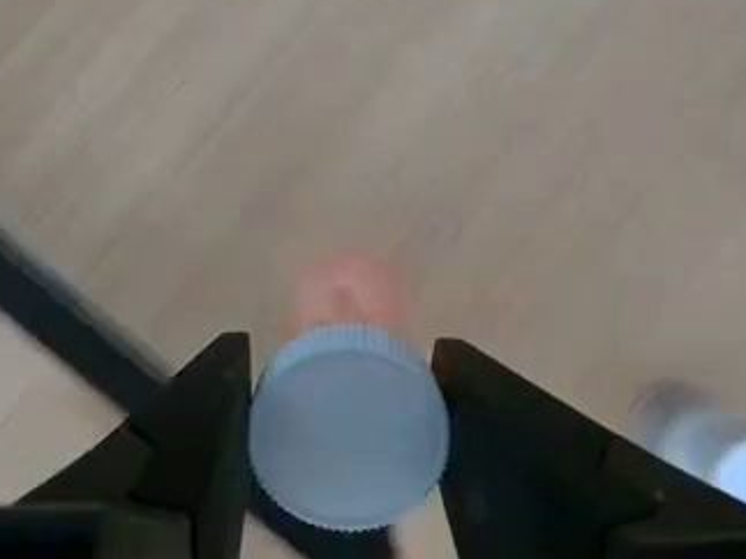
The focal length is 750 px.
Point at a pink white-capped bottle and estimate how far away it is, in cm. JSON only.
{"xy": [345, 416], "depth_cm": 9.1}
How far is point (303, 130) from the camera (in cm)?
16.8
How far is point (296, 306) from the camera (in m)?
0.171
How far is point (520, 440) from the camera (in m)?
0.073
